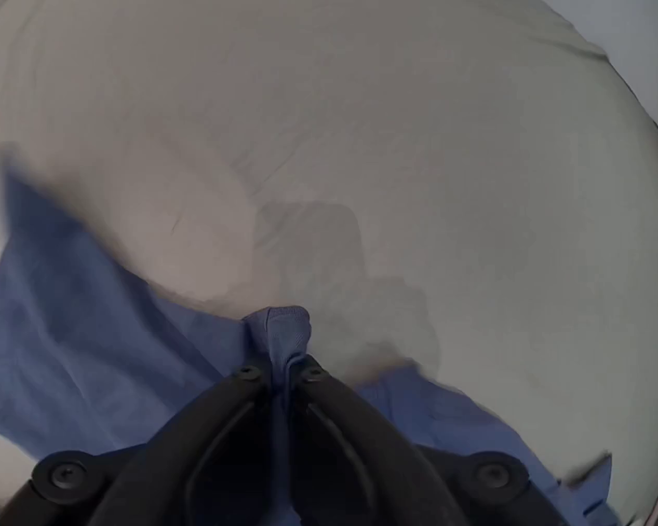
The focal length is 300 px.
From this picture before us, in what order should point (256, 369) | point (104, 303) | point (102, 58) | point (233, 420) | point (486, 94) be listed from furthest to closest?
point (486, 94) > point (102, 58) > point (104, 303) > point (256, 369) > point (233, 420)

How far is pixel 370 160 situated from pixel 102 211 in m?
0.178

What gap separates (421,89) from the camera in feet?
0.735

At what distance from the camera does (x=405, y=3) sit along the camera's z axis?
273mm

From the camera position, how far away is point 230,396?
0.080m

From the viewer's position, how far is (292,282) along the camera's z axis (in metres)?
0.160

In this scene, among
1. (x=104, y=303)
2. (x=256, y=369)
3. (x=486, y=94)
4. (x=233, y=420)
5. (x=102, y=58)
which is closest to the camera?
(x=233, y=420)

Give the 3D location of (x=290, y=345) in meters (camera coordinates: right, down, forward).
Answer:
(-0.014, 0.032, 0.111)

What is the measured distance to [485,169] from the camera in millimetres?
216

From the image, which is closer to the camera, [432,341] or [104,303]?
[104,303]

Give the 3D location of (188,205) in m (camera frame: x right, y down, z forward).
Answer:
(-0.081, -0.033, 0.156)

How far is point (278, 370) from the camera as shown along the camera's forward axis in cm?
10.3

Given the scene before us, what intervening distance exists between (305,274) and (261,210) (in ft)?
0.147

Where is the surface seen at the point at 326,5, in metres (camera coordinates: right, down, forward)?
(0.010, -0.271, 0.235)

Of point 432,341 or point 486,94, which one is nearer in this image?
point 432,341

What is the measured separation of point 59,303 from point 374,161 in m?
0.220

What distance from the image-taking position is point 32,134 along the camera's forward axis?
13.4 cm

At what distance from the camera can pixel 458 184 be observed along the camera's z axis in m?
0.204

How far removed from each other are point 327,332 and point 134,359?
0.107 metres

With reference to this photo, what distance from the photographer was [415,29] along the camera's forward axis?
255 millimetres

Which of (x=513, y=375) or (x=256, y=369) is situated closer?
(x=256, y=369)

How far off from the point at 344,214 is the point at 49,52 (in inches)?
13.62

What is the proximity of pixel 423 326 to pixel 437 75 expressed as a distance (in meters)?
0.229
